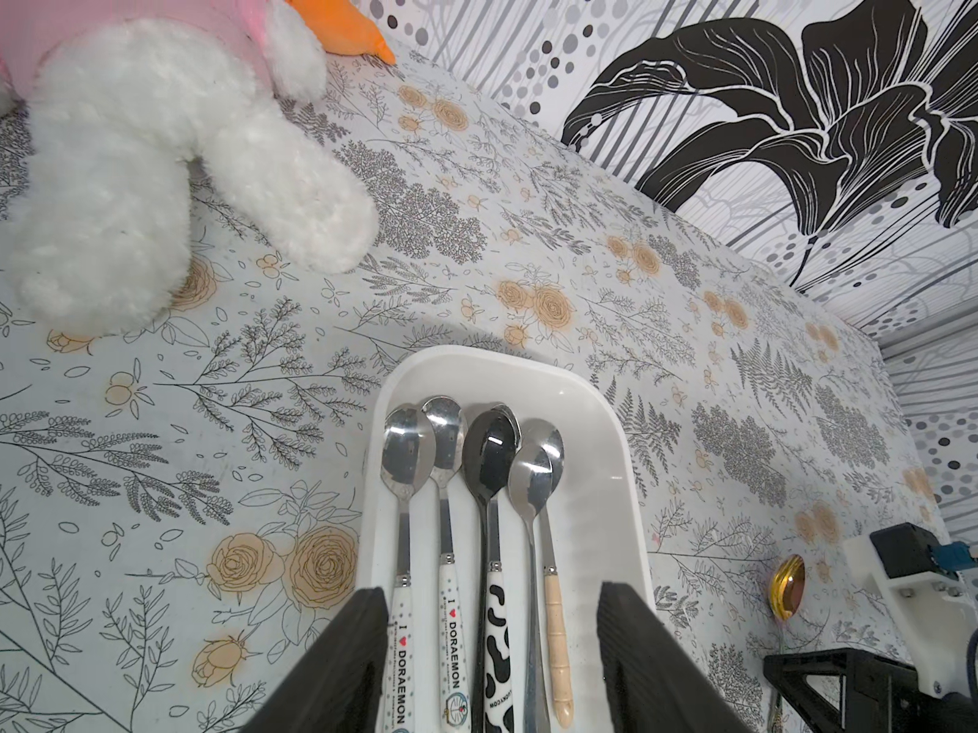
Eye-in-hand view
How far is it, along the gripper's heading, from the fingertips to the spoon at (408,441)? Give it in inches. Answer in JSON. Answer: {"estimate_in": 5.7}
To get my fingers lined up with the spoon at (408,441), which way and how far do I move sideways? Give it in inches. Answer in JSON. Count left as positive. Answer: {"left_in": 1.9}
